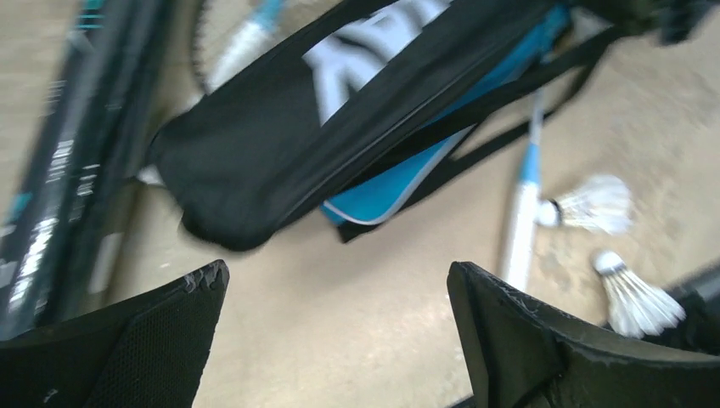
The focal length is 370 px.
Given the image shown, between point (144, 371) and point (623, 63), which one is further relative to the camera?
point (623, 63)

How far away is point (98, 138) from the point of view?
0.834ft

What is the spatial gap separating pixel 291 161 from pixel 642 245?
1.438 feet

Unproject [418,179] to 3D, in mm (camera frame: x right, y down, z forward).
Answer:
(50, -27, 350)

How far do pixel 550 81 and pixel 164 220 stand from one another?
41.6 cm

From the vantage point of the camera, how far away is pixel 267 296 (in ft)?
1.066

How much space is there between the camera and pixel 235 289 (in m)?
0.320

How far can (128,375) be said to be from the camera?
0.085 m

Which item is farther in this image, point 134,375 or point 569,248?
point 569,248

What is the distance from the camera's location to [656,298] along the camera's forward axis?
0.366 m

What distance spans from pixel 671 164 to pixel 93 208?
0.603 metres

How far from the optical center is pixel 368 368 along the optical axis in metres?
0.338

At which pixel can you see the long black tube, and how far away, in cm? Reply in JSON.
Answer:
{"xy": [59, 170], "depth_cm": 24.2}

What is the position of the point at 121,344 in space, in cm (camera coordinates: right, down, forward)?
(-5.5, 3.1, 8.2)

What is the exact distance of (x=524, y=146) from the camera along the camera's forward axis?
40.1 cm

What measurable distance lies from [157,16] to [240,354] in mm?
283

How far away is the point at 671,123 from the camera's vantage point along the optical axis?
0.453m

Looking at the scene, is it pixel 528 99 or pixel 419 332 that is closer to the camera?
pixel 419 332
